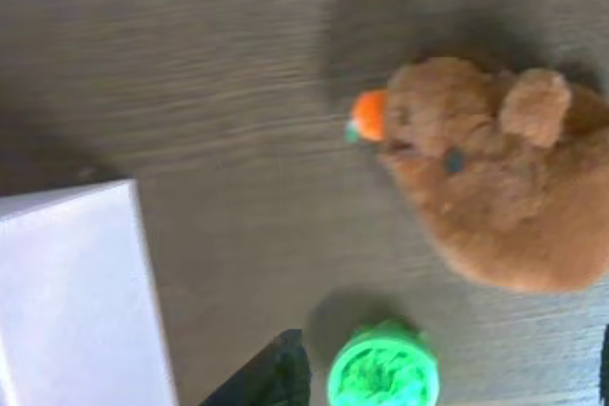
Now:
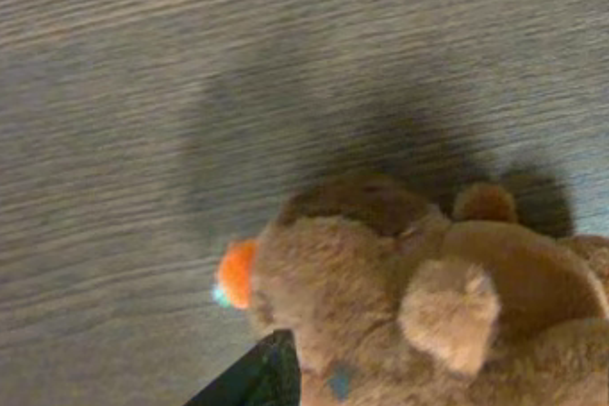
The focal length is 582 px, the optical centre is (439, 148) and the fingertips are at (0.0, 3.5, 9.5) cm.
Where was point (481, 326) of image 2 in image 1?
[559, 108]
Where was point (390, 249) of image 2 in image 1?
[491, 81]
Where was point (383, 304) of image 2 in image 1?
[486, 112]
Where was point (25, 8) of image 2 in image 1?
out of view
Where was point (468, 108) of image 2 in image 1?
[535, 16]
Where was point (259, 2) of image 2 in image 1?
out of view
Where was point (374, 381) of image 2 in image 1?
[478, 161]
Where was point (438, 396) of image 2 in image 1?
[524, 163]
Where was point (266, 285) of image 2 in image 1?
[406, 98]
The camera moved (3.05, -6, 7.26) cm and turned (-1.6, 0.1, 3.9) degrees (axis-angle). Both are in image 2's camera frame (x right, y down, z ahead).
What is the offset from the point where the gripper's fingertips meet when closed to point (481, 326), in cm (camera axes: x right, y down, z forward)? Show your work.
In image 1: (559, 108)
Lens distortion: small
With the camera's turn undone = (559, 108) rotated by (1.6, -0.1, -3.9) degrees = (555, 84)
Shift in y = 84 - 326 = -242 px
Pixels from centre = 84 - 148 = -64 px
Depth = (focal length × move down - pixels from centre × move ahead) / shift = (582 × (-6) - (-64) × 7.26) / (-242) = (-3492 - (-464.64)) / (-242) = -3027.36 / (-242) = 12.5 cm
Right of the camera = (x - centre x) × depth / focal length = (481 - 439) × 12.5 / 582 = 0.9 cm
Down from the camera = (y - centre y) × depth / focal length = (326 - 148) × 12.5 / 582 = 3.8 cm
Offset = (right, down, depth) - fingertips = (0.9, 3.8, 12.5) - (0.0, 3.5, 9.5) = (0.9, 0.3, 3.0) cm
If I closed now, would that point be between the fingertips? no
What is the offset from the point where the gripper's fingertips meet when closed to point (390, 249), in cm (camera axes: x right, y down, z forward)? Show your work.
In image 1: (491, 81)
Lens distortion: small
With the camera's turn undone = (491, 81) rotated by (1.6, -0.1, -3.9) degrees = (485, 61)
Shift in y = 61 - 249 = -188 px
Pixels from centre = 61 - 148 = -87 px
Depth = (focal length × move down - pixels from centre × move ahead) / shift = (582 × (-6) - (-87) × 7.26) / (-188) = (-3492 - (-631.62)) / (-188) = -2860.38 / (-188) = 15.2 cm
Right of the camera = (x - centre x) × depth / focal length = (390 - 439) × 15.2 / 582 = -1.3 cm
Down from the camera = (y - centre y) × depth / focal length = (249 - 148) × 15.2 / 582 = 2.6 cm
Offset = (right, down, depth) - fingertips = (-1.3, 2.6, 15.2) - (0.0, 3.5, 9.5) = (-1.3, -0.9, 5.7) cm
If I closed now, would that point be between the fingertips? no
